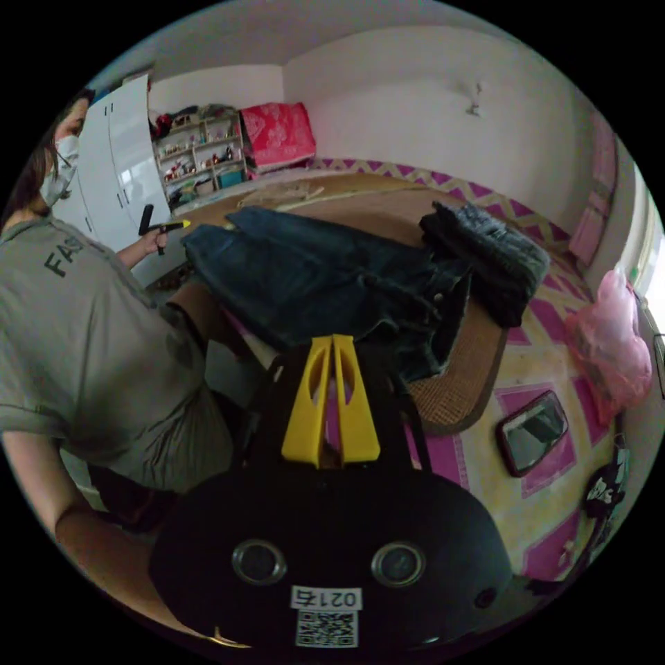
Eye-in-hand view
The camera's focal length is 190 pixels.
Depth estimate for the surface at (459, 273), please. Tell me briefly.
=> 44.6 centimetres from the camera.
Please estimate how far the surface at (456, 375) lies from the surface at (460, 452). Answer in a sentence.
=> It's about 15.7 centimetres.
depth of the surface at (451, 375)
Answer in a sentence.
=> It's 35.9 centimetres away.
camera to the surface at (460, 452) distance pls
Tell me briefly.
=> 27.4 centimetres from the camera.
Tell me the distance between the surface at (451, 375) and the surface at (353, 226). Answer in a sentence.
=> They're about 72.3 centimetres apart.
200 centimetres: is the surface at (353, 226) farther than that from the camera? Answer yes or no.
=> No.
How far from the camera would you say the surface at (438, 185) is? Tell me briefly.
=> Approximately 164.0 centimetres.
